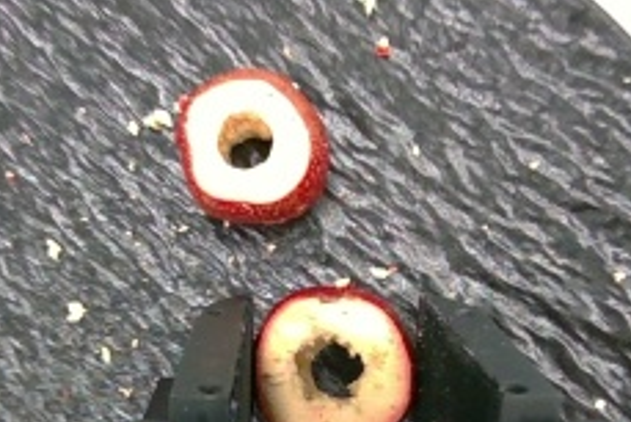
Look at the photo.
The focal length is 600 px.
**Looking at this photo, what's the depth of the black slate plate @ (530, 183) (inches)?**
Approx. 4.7 inches

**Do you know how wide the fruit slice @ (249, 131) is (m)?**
Approx. 0.028 metres

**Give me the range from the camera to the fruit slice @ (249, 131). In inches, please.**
Approx. 4.6 inches

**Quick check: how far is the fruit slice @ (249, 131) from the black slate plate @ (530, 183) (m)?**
Approx. 0.057 metres

